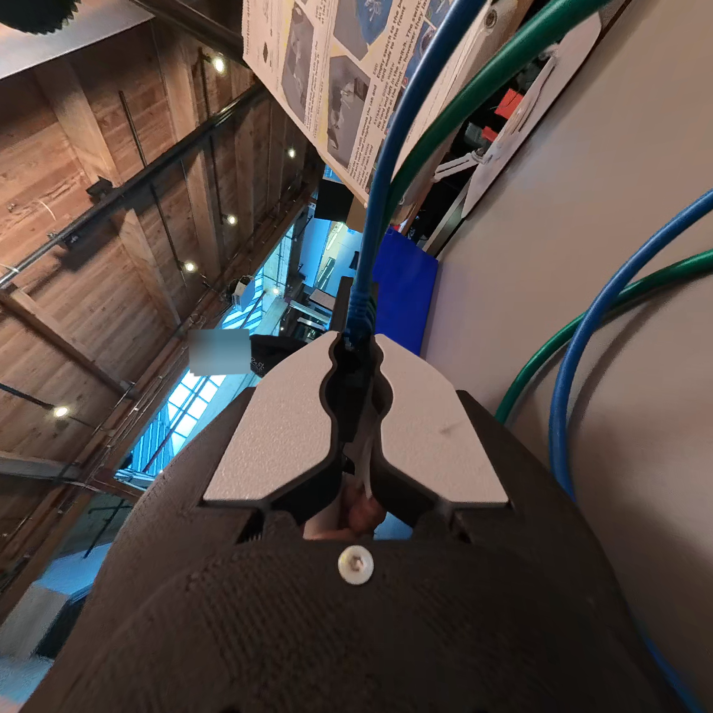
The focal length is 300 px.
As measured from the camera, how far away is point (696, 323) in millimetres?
102

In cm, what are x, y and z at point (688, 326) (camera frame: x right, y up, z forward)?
(11.6, 1.0, 10.5)

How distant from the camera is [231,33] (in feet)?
2.37

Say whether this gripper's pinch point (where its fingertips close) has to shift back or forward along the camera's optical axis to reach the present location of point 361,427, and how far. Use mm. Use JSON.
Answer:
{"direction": "forward", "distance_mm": 45}

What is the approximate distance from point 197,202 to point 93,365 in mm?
2558

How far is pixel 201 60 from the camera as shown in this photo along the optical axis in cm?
337.7

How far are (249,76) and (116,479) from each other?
19.560ft

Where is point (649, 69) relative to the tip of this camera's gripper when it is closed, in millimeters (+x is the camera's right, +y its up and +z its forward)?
(190, 178, 49)

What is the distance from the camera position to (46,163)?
2395 mm

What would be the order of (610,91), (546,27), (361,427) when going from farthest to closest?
(610,91)
(361,427)
(546,27)

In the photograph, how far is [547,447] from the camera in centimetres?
13.7

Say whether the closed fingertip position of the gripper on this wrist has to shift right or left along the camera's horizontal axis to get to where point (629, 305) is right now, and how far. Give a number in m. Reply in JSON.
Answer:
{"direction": "right", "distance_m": 0.119}

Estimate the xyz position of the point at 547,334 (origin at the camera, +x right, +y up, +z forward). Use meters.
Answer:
(0.109, 0.013, 0.171)

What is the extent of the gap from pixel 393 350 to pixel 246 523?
7.4 cm

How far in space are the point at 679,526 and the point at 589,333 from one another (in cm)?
7.3

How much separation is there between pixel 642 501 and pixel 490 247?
282 mm

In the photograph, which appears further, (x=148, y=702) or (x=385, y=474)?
(x=385, y=474)

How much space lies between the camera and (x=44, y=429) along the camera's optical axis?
11.842 feet

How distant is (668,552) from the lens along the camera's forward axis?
83 millimetres

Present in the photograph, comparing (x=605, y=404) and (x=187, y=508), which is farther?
(x=605, y=404)

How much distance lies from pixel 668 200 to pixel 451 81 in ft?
0.93

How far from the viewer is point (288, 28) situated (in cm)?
44.2

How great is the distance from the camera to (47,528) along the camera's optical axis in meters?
3.88

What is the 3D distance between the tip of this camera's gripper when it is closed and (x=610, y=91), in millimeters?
285

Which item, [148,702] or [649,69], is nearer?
[148,702]

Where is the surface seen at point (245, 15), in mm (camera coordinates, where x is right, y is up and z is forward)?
(-190, 582, 511)

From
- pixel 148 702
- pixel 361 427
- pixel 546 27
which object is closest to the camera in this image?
pixel 148 702
